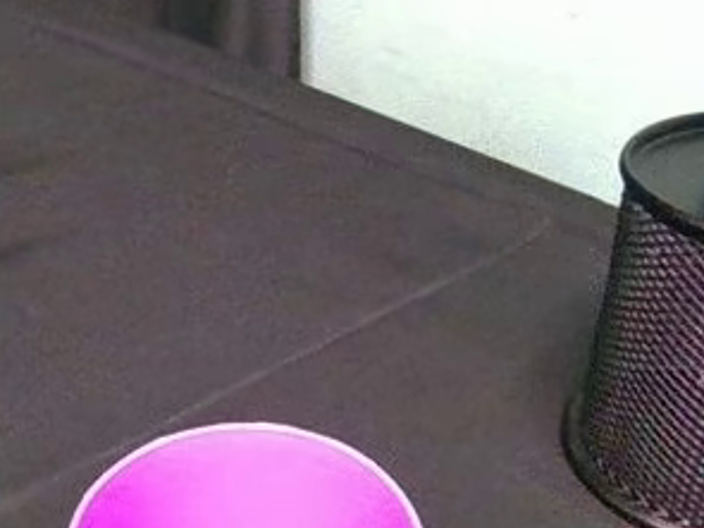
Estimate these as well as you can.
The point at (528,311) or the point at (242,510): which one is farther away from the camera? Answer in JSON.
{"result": "point at (528,311)"}

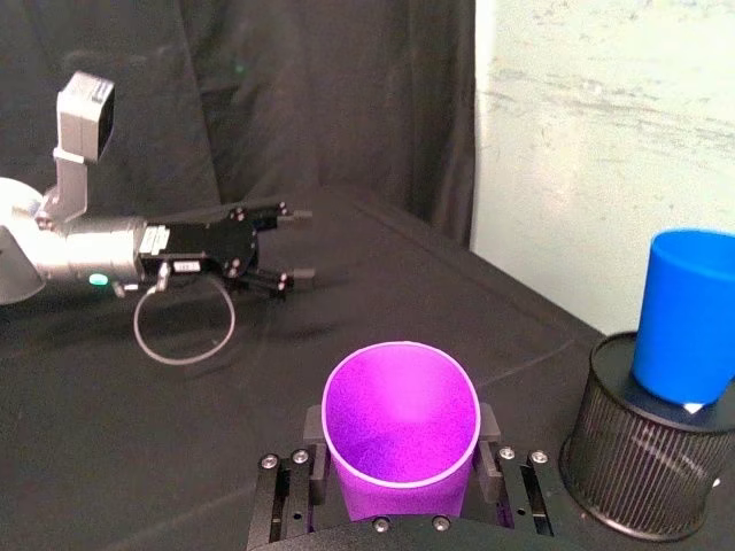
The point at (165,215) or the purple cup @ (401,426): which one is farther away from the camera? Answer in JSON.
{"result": "point at (165,215)"}

